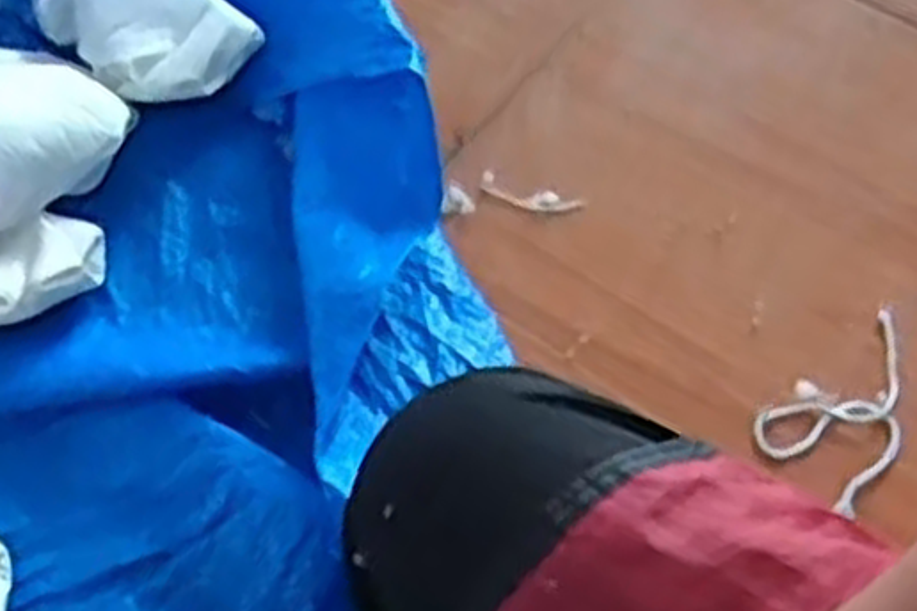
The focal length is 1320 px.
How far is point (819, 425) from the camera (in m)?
0.92
